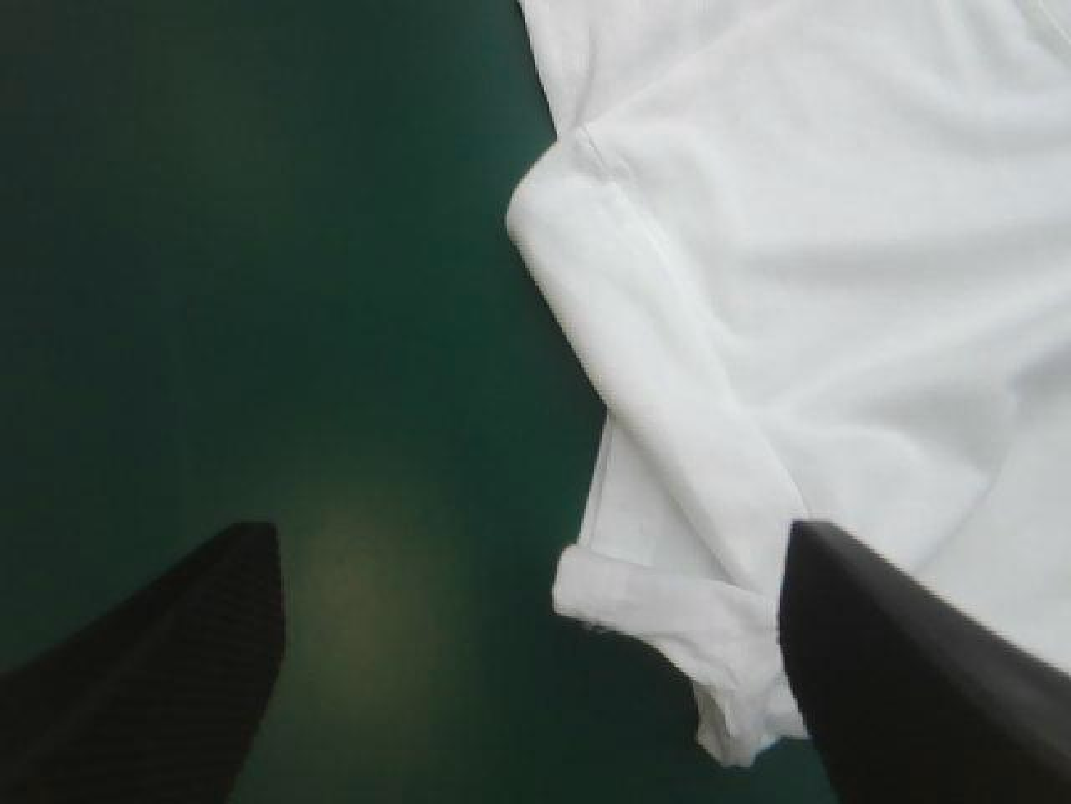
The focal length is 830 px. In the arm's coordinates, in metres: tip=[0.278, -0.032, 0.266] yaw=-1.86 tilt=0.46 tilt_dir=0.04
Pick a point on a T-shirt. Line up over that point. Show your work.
T-shirt: pixel (790, 226)
Going straight down, the gripper lands at: (614, 482)
Gap right in the picture ≈ 0.068 m
Gap up in the picture ≈ 0.092 m
Picture right, in the arm's axes = (cos(yaw), sin(yaw)) = (cos(-1.86), sin(-1.86)) = (-0.285, -0.958)
Picture up, in the arm's axes = (-sin(yaw), cos(yaw)) = (0.958, -0.285)
Move = gap right × picture right + gap up × picture up = 0.068 × (-0.285, -0.958) + 0.092 × (0.958, -0.285) = (0.069, -0.091) m
Target = tip + move = (0.278, -0.032) + (0.069, -0.091) = (0.347, -0.123) m
Length of the move = √(0.069² + (-0.091)²) = 0.114 m
Already lined up (within 0.02 m)? 0.114 ≥ 0.02, so no
